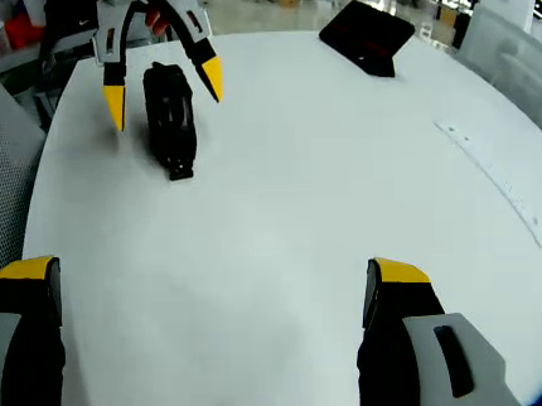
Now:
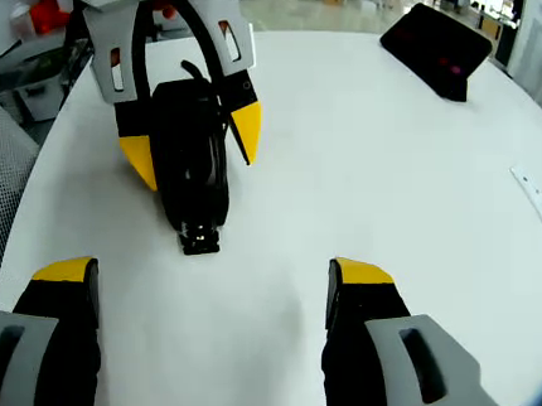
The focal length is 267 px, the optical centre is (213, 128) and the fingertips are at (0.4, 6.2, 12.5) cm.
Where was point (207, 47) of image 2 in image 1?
[180, 27]
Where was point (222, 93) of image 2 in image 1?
[193, 54]
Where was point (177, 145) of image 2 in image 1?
[160, 96]
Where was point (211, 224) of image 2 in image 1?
[186, 158]
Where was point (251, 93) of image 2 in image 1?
[212, 52]
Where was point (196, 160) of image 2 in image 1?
[173, 111]
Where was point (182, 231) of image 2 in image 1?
[167, 162]
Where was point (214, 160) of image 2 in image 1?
[186, 113]
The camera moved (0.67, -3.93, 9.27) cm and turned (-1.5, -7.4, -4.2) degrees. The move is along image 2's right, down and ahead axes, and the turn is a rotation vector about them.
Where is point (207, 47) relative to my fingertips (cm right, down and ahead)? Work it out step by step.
Match in image 1: (180, 27)
Lens distortion: too large to triangulate
Depth by eye ~ 16.2 cm
Right of the camera ~ -0.4 cm
Down from the camera ~ -5.1 cm
From the fingertips = (right, down, depth) - fingertips = (-0.4, -5.1, 16.2) - (0.4, 6.2, 12.5) = (-0.8, -11.3, 3.7) cm
Between the fingers? no
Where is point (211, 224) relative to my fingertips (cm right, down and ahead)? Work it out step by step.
Match in image 1: (186, 158)
Lens distortion: small
Corrected for the turn = (186, 158) rotated by (1.5, 7.4, 4.2) degrees = (219, 150)
Disparity in y = 150 - 224 = -74 px
Pixels from centre = 150 - 128 = 22 px
Depth = (focal length * move down - pixels from centre * move ahead) / disparity = (267 * (-3.93) - 22 * 9.27) / (-74) = (-1049.31 - 203.94) / (-74) = -1253.25 / (-74) = 16.9 cm
Right of the camera ~ -0.1 cm
Down from the camera ~ 6.3 cm
From the fingertips = (right, down, depth) - fingertips = (-0.1, 6.3, 16.9) - (0.4, 6.2, 12.5) = (-0.5, 0.1, 4.4) cm
Between the fingers? no
